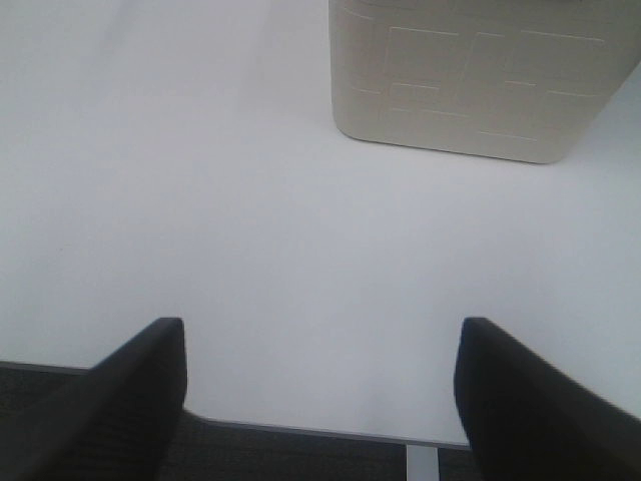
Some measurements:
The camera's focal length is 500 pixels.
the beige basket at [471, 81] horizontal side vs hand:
Right
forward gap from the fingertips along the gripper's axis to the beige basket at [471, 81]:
10.0 in
